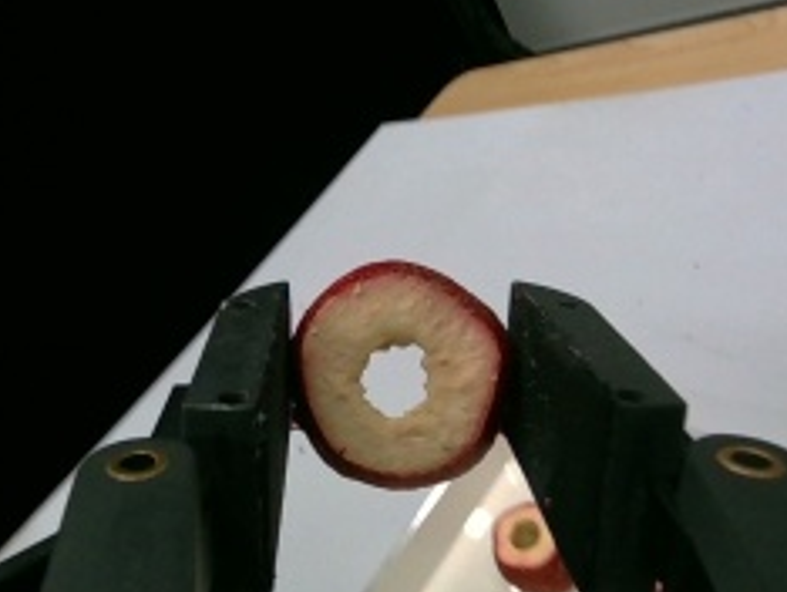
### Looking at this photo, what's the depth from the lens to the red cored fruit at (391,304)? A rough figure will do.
Close to 3 in.

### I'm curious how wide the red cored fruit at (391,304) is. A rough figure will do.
About 1 in.

